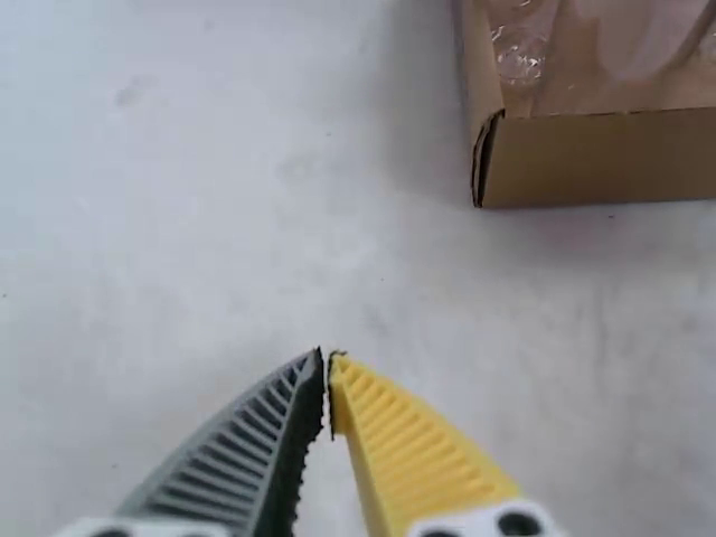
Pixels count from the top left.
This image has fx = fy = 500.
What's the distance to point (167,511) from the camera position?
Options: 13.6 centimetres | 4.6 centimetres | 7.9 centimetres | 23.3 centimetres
7.9 centimetres
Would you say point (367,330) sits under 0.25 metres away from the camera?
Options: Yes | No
Yes
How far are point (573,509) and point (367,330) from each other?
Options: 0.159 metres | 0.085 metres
0.085 metres
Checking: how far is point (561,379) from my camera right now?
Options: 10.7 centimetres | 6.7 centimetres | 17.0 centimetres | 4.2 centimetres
17.0 centimetres
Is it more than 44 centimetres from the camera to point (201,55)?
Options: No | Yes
No
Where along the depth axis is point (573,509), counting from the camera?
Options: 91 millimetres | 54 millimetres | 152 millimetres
152 millimetres
